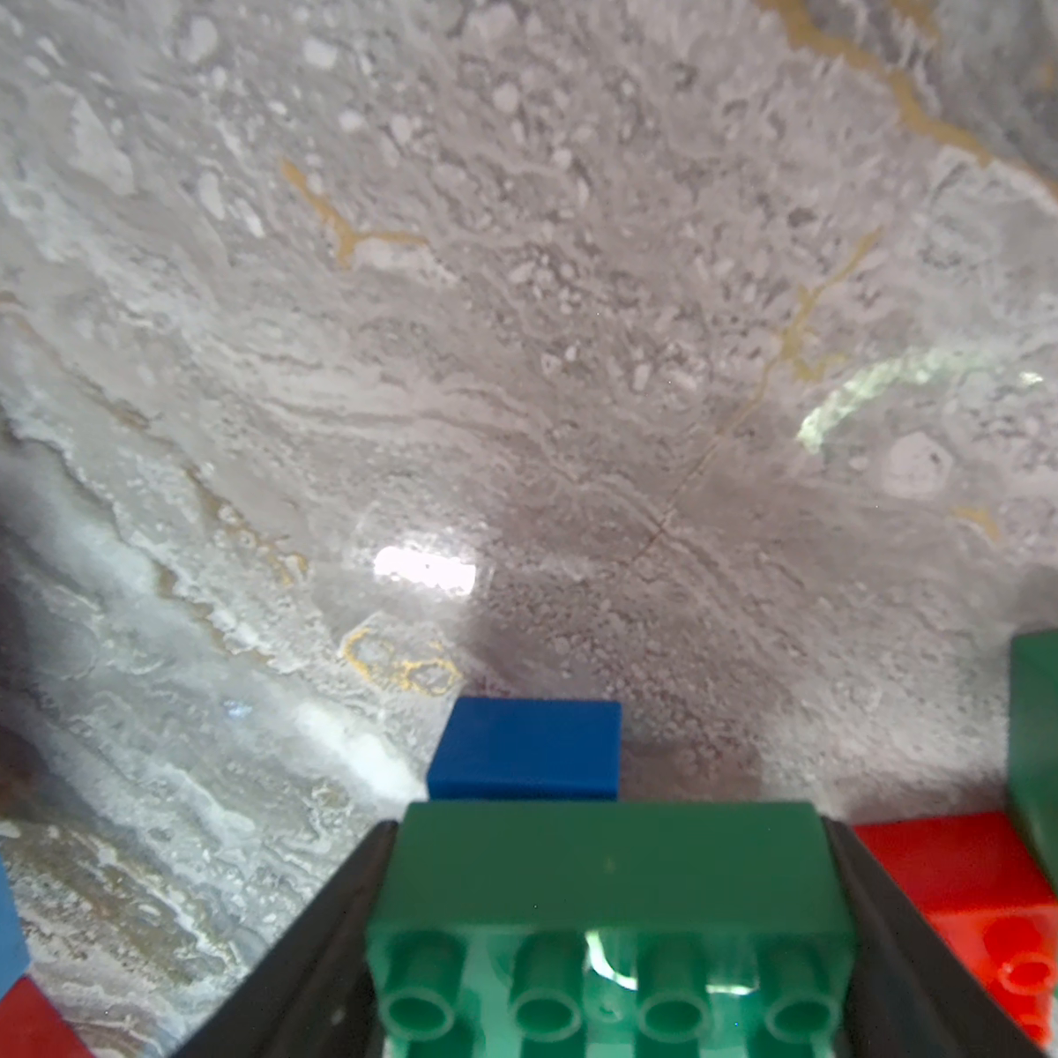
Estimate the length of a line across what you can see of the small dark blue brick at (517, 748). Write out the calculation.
Actual size: about 3.2 cm
Edges: (437, 748), (621, 749)
Size in pixels = sqrt((621 - 437)^2 + (749 - 748)^2) = 184 px
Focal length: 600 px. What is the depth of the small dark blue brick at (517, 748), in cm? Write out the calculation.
Depth = focal length * actual size / size in pixels = 600 * 3.2 / 184 = 10.4 cm
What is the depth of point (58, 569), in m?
0.108
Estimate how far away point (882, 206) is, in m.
0.079
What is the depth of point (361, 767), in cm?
12.2
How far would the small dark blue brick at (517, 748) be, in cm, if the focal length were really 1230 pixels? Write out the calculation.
Depth = focal length * actual size / size in pixels = 1230 * 3.2 / 184 = 21.4 cm
